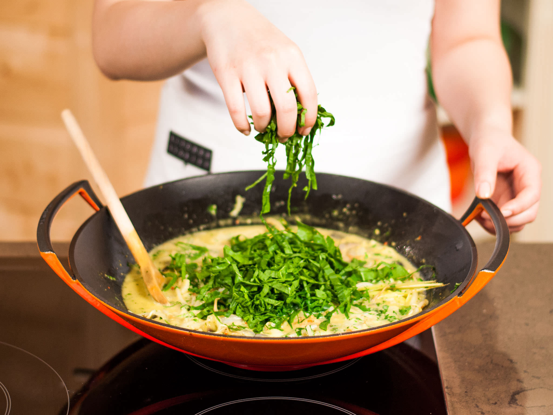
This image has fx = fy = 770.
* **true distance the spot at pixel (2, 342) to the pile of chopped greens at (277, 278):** 0.238 m.
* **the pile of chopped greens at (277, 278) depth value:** 0.652 m.
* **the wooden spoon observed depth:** 0.686 m.
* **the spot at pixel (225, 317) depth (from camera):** 0.635 m.
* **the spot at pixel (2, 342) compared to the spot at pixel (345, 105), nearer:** The spot at pixel (2, 342).
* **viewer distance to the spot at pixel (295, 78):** 0.587 m.
